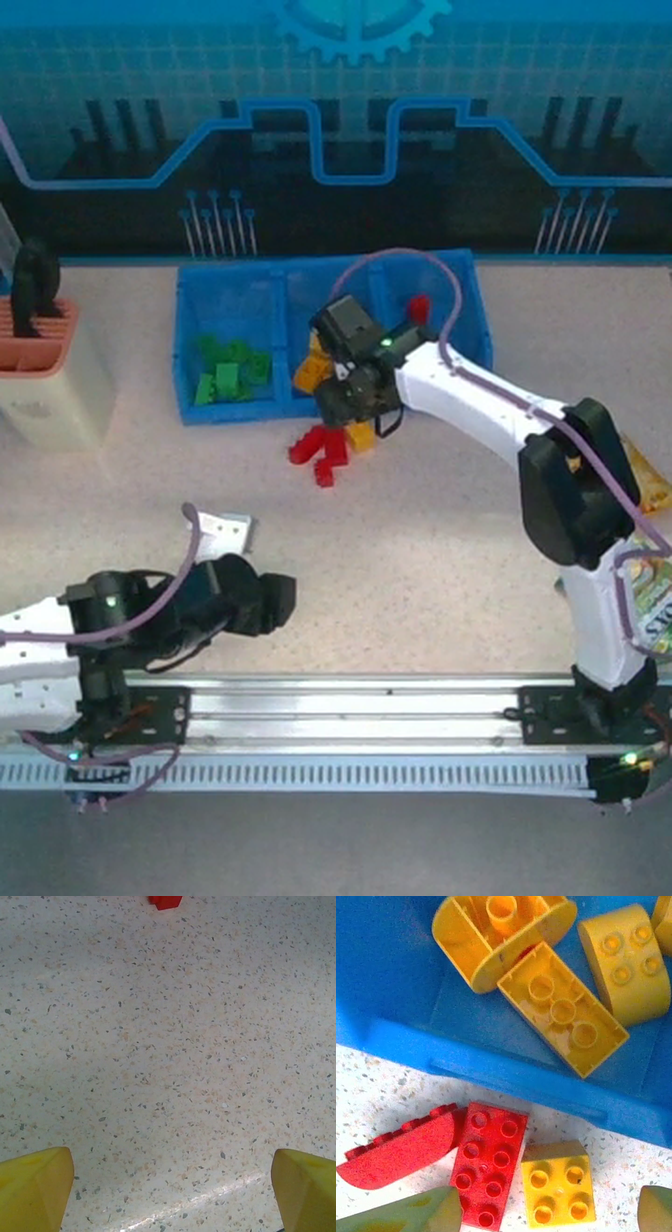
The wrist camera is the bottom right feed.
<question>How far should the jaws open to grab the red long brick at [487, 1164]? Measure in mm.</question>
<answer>31</answer>
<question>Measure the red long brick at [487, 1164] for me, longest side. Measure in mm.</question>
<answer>63</answer>
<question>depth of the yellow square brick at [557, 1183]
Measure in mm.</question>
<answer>140</answer>
